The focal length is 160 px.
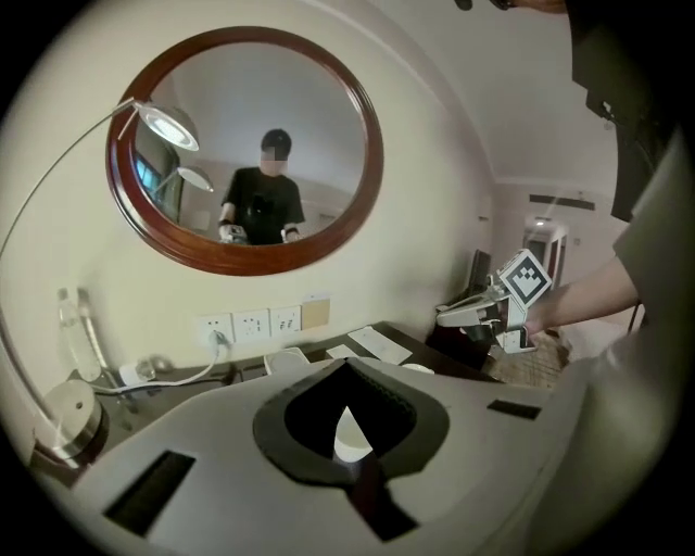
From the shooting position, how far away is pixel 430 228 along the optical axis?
85.9 centimetres

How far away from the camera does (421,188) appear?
73.6cm

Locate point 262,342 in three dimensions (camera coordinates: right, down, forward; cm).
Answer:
(-22.9, 19.0, 41.6)

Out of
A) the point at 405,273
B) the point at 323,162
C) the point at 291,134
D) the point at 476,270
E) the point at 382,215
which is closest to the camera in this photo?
the point at 291,134

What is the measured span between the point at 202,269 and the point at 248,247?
112 mm

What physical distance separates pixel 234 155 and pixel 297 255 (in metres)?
0.287

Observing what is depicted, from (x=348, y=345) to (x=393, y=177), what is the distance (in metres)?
0.673

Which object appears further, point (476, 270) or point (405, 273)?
point (476, 270)

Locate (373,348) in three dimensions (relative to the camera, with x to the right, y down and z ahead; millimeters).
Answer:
(99, 244, 516)

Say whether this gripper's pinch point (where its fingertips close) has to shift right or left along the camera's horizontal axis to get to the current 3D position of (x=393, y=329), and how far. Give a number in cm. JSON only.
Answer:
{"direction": "right", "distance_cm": 20.2}

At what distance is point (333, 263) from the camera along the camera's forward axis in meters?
0.515

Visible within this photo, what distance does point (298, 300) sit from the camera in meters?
0.464

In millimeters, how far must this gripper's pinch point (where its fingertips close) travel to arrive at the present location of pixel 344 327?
508

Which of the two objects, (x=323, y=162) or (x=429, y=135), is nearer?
(x=323, y=162)

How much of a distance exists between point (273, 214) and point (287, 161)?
145 mm

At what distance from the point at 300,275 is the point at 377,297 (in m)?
0.359

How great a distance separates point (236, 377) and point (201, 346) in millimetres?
118

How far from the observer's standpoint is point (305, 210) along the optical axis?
411 millimetres

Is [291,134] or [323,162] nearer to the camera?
[291,134]

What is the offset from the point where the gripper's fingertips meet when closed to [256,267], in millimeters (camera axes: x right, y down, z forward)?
(-210, -71, 246)

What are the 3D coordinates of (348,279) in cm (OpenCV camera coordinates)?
(1.6, 1.5, 56.2)

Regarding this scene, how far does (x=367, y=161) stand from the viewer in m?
0.497

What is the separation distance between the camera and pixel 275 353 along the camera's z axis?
1.251ft

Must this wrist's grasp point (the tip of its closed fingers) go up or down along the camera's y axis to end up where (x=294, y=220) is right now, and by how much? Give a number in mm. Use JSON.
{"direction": "up", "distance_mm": 193}

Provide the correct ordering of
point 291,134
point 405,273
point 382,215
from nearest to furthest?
point 291,134
point 382,215
point 405,273

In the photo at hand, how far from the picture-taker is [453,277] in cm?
130.0

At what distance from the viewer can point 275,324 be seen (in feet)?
1.406
